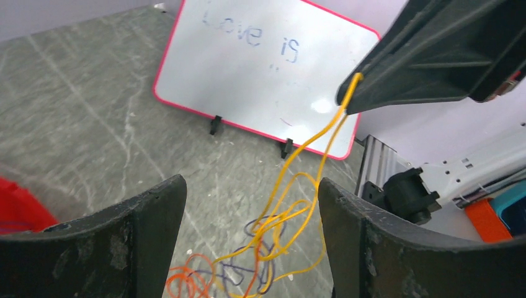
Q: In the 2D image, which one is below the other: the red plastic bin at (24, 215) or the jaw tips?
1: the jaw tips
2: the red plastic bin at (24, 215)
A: 2
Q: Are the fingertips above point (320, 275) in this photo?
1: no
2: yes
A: 2
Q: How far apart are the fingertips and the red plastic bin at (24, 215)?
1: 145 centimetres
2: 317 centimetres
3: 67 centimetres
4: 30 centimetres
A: 4
